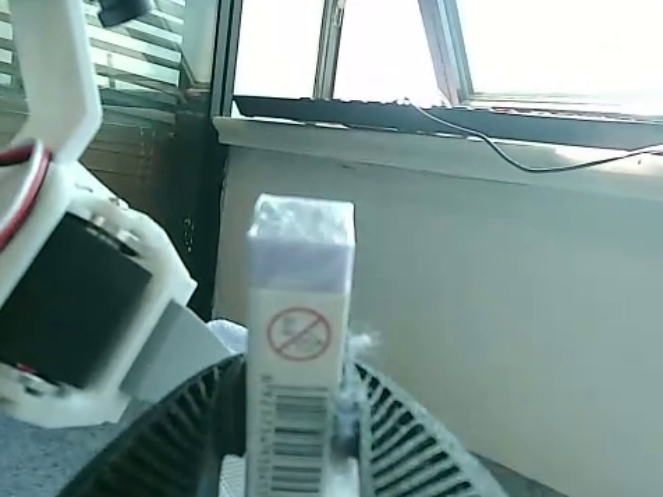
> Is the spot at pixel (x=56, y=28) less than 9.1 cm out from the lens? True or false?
False
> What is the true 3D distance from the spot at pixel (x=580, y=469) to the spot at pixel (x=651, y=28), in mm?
582 mm
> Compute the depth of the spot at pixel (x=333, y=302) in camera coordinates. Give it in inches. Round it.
4 in
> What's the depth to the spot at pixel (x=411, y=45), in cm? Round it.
101 cm
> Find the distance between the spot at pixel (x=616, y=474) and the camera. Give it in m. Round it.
0.47 m
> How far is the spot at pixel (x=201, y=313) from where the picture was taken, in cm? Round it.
81 cm
